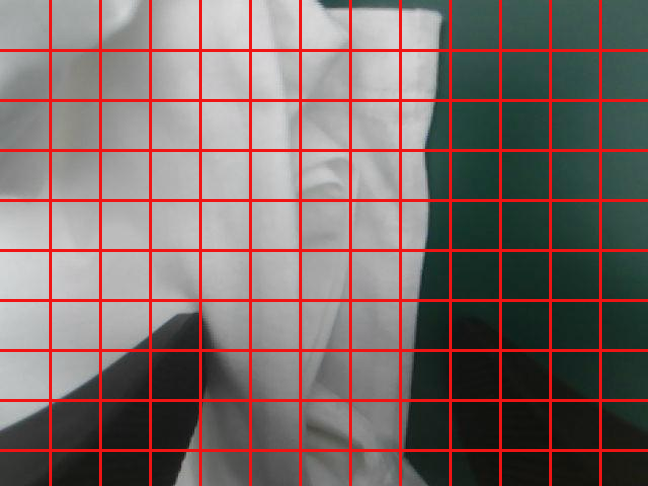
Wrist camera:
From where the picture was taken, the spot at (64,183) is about 13.3cm away.
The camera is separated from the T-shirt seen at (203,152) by 12.1cm.
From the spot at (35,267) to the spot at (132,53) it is 6.2cm.
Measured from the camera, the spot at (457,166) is 11.3cm away.
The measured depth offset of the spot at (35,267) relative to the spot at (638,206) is 3.1cm.
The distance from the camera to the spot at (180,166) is 12.4cm.
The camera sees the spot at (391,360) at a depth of 12.6cm.
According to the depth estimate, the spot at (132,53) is 12.1cm from the camera.
